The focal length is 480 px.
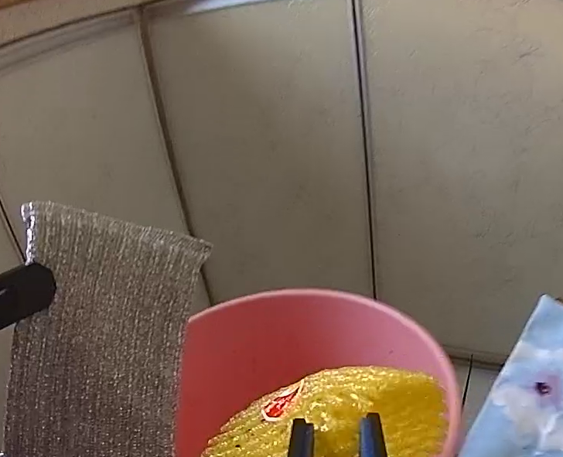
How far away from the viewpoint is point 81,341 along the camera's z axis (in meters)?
0.187

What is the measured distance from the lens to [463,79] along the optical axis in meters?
0.611

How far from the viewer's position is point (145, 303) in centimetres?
20.6

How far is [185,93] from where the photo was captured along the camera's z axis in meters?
0.823

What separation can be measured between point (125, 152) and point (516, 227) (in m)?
0.652

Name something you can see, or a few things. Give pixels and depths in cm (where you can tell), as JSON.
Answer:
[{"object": "yellow foam net", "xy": [394, 410]}, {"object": "bucket", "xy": [317, 313], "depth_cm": 36.4}]

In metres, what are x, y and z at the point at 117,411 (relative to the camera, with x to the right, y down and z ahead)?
(-0.074, 0.078, 0.190)

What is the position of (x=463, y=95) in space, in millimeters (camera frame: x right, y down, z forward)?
(249, -196, 623)

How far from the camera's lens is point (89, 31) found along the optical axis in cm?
68.0

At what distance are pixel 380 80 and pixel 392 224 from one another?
242 mm

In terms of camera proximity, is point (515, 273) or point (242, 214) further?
point (242, 214)

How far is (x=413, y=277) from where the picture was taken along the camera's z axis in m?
0.806

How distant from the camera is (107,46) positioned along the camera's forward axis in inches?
28.34

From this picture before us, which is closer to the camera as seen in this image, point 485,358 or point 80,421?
point 80,421

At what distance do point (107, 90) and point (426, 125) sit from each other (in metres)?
0.508

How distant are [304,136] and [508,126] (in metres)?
0.320

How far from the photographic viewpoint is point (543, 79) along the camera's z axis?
55.7 centimetres
